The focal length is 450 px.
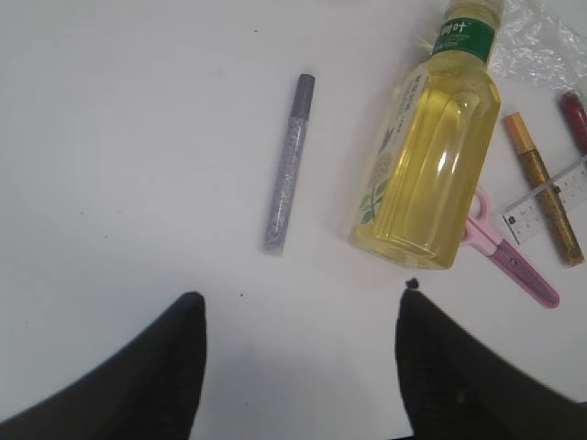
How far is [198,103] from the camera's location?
1.009ft

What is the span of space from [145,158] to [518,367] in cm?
30.7

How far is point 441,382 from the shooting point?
0.089m

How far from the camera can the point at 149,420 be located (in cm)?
7.8

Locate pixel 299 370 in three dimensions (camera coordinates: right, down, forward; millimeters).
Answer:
(4, 110, 300)

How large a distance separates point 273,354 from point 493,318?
16.8cm

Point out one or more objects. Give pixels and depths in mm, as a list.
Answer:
- slim glittery silver glue pen [289,165]: 305 mm

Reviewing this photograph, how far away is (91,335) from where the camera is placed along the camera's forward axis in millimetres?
275

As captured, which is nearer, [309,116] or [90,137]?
[90,137]

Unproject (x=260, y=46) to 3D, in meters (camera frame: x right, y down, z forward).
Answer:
(-0.024, -0.114, 0.323)

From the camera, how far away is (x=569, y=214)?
36.1 centimetres

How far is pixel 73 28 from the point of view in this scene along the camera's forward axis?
0.295 meters

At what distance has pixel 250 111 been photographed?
0.315 meters

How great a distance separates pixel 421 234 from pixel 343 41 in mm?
160

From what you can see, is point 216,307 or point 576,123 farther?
point 576,123

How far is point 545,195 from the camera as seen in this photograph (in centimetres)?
34.9

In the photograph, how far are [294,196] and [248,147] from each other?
47 millimetres

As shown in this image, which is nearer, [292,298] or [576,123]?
[292,298]
